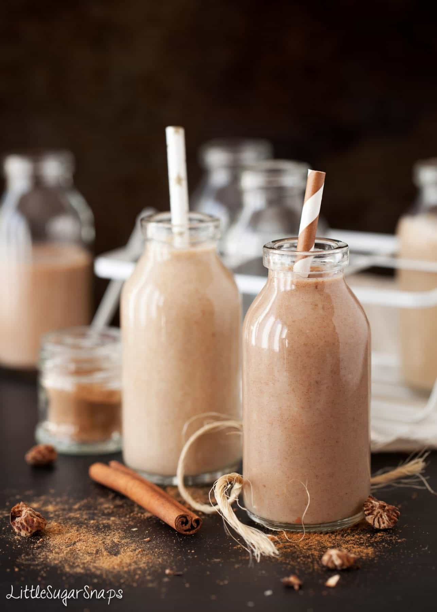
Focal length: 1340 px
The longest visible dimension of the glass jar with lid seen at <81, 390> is 70 mm.
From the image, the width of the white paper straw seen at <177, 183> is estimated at 8 mm.
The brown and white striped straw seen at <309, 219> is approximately 8 mm in width.
